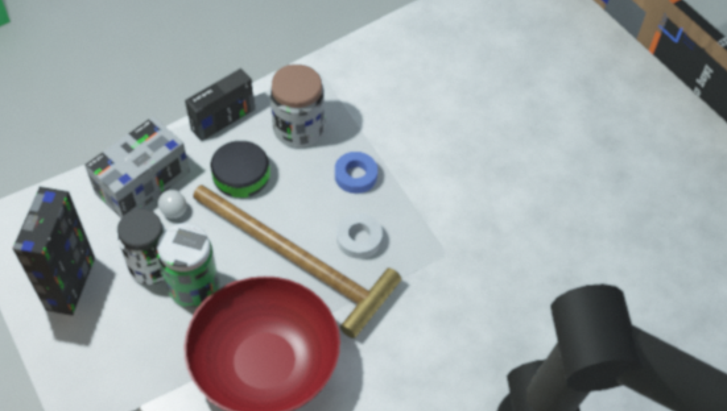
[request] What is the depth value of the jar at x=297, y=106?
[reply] Roughly 1.45 metres.
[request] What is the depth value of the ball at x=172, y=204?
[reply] Roughly 1.43 metres.
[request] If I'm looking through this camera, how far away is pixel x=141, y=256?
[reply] Roughly 1.33 metres.
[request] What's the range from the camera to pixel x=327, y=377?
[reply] Roughly 1.28 metres.
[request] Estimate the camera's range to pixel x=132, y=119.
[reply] Roughly 2.41 metres.
